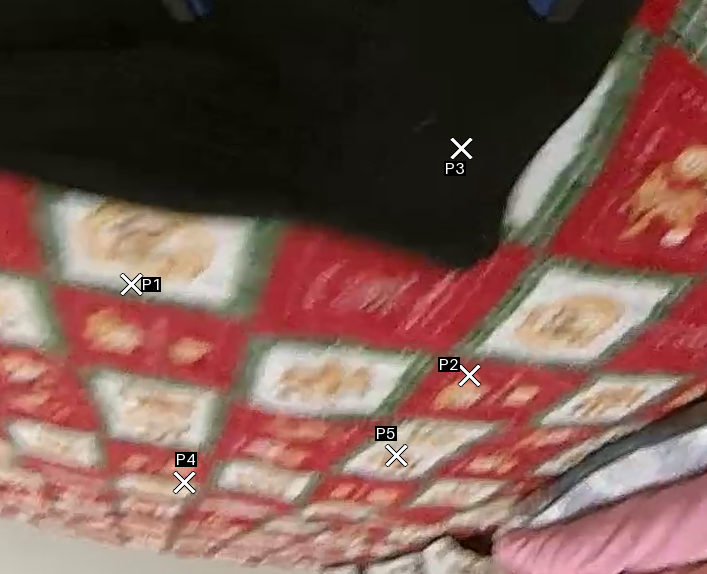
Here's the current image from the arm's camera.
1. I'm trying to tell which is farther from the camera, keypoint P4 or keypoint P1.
As for keypoint P4 and keypoint P1, the farther away is keypoint P4.
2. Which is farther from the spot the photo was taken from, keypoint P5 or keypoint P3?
Of keypoint P5 and keypoint P3, the one with the larger depth is keypoint P5.
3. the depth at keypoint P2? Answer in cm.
Seen from the camera, keypoint P2 lies at a depth of 32.2 cm.
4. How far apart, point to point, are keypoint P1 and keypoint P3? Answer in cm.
Straight-line distance, keypoint P1 to keypoint P3: 16.5 cm.
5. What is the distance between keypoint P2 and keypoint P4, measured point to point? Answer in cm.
Taking depth into account, keypoint P2 and keypoint P4 are 36.7 cm apart.
